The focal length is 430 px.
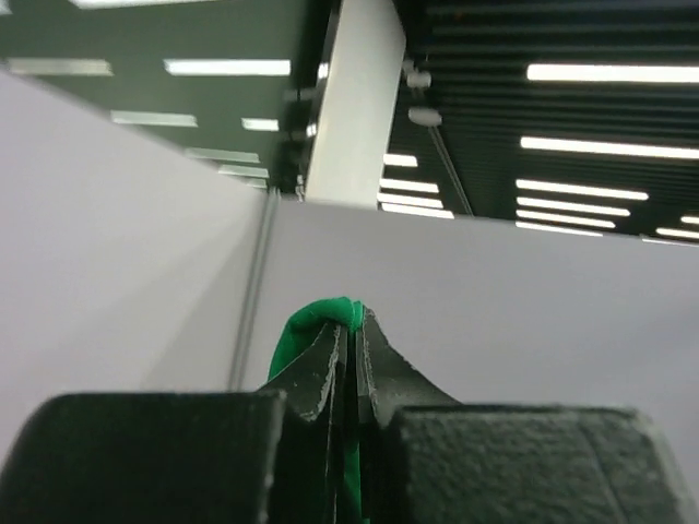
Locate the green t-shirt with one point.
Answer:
(317,321)

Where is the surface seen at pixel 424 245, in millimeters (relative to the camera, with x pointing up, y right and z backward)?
(41, 152, -949)

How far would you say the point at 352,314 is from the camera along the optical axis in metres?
0.131

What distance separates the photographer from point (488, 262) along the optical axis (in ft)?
2.950

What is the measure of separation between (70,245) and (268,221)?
0.518m

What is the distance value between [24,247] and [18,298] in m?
0.067

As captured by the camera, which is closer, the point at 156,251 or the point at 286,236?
the point at 156,251

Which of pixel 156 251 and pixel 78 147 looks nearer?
pixel 78 147

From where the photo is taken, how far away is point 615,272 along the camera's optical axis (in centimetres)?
82.7

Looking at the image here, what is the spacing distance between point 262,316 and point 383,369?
99.1 centimetres

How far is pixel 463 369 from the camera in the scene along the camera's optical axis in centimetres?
86.1

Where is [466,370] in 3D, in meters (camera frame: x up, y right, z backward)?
(-0.215, 0.224, -0.859)

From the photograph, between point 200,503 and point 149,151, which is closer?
point 200,503

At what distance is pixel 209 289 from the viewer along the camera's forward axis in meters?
0.934

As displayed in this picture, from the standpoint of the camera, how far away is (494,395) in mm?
833

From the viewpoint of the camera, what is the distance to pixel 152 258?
0.772 meters

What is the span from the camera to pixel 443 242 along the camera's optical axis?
36.90 inches
